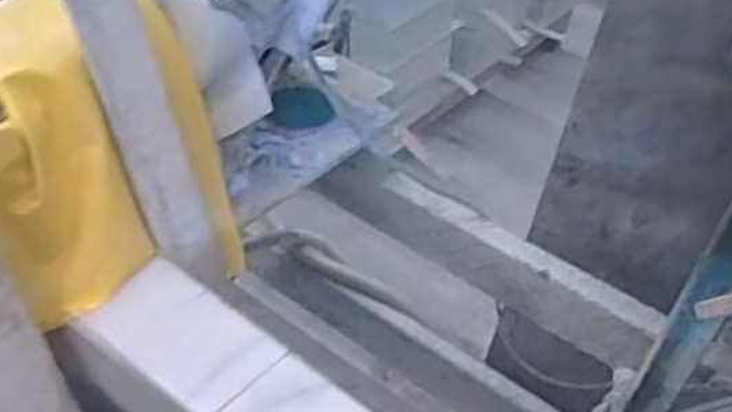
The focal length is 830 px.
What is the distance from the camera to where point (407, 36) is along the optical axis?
6.240 ft

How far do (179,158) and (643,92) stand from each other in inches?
31.61

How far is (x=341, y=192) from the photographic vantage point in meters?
1.518

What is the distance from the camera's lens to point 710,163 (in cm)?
138.5

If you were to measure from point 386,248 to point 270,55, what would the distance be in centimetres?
105.4

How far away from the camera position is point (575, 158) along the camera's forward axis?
4.620ft

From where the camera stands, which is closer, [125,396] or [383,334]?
[125,396]

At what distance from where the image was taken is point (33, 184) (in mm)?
680

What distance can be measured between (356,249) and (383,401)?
354 mm

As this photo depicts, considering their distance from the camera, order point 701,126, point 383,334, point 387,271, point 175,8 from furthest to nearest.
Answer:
point 387,271 > point 383,334 > point 701,126 > point 175,8

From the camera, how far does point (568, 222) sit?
148.3 centimetres

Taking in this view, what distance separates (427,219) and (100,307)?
708 mm

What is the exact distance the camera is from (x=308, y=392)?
0.683 metres

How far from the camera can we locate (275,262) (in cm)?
174.8

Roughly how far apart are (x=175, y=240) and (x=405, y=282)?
3.640 ft

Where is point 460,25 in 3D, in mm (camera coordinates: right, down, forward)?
(263, -505, 2353)

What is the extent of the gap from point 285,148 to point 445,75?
1204 mm

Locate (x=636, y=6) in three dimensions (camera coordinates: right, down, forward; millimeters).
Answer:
(387, -285, 1212)

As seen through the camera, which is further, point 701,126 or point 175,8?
point 701,126

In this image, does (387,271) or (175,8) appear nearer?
(175,8)

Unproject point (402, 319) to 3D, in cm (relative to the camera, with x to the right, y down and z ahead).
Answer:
(7.0, 21.6, 158.2)

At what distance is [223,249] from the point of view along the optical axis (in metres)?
0.851

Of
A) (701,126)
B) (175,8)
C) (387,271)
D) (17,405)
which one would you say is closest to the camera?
(17,405)
